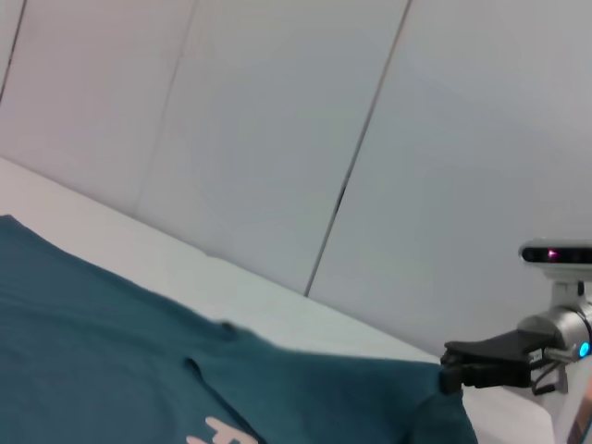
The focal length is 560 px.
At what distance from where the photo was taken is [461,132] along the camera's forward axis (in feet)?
2.831

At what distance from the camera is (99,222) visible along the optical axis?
979 mm

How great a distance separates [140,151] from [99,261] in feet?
1.226

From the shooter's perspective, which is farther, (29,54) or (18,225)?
(29,54)

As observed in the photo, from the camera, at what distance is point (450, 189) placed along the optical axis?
87.2cm

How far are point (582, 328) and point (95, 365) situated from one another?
43.6 centimetres

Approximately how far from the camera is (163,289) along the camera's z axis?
0.750 metres

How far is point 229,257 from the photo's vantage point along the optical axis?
1.023 metres

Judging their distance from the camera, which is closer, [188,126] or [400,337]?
[400,337]

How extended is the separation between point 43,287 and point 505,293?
0.634 meters

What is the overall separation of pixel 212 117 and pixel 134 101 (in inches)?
6.89

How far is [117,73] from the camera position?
1102 millimetres

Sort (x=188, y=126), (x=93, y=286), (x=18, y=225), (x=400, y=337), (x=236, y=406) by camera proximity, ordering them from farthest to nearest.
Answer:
(x=188, y=126), (x=400, y=337), (x=18, y=225), (x=93, y=286), (x=236, y=406)

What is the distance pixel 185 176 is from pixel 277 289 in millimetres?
286

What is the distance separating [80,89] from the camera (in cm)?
113.5

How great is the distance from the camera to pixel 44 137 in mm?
1173

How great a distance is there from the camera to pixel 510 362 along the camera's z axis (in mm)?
486

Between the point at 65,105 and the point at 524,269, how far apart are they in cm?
91.1

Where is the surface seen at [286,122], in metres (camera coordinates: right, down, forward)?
(-0.006, -0.178, 0.973)

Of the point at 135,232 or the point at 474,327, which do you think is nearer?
the point at 474,327

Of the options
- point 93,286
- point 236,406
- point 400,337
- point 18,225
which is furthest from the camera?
point 400,337

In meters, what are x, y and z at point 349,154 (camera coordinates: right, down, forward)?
(0.098, -0.119, 0.931)

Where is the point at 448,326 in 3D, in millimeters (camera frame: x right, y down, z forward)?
(246, 158, 880)
